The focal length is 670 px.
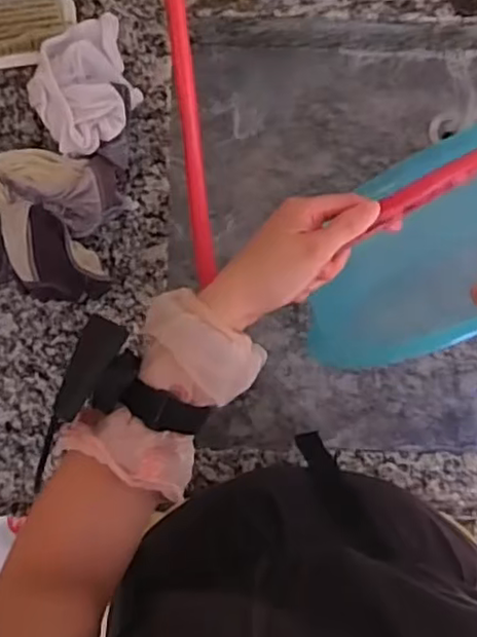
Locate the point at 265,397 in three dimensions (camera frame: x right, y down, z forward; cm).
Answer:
(3.6, 10.3, 88.1)

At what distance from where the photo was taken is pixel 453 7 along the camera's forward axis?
71.9 cm

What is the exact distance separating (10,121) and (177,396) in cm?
42.2

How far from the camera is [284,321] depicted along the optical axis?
88.0 centimetres

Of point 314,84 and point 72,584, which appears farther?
point 314,84

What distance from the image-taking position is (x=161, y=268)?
716 millimetres

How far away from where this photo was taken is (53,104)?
654 mm

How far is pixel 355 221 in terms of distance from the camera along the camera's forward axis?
18.45 inches

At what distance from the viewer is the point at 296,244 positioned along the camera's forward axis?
1.500 feet

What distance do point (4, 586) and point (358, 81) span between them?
74.2 cm

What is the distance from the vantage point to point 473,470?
722mm

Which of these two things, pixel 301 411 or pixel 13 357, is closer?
pixel 13 357

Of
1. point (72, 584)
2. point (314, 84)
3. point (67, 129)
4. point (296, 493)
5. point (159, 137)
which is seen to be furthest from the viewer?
point (314, 84)

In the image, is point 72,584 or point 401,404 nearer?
point 72,584

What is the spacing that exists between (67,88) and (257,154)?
30.1 centimetres

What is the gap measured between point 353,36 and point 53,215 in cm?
46.4

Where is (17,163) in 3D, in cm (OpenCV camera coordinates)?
(-22.0, -15.4, 67.0)

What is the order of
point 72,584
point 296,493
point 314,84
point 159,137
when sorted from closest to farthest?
1. point 72,584
2. point 296,493
3. point 159,137
4. point 314,84

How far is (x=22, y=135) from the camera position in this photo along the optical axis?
28.23 inches

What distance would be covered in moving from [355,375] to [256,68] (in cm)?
42.3

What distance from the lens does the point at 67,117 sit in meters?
0.650

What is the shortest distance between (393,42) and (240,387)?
0.595 m

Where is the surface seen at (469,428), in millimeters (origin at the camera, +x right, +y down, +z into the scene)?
(307, 147, 889)
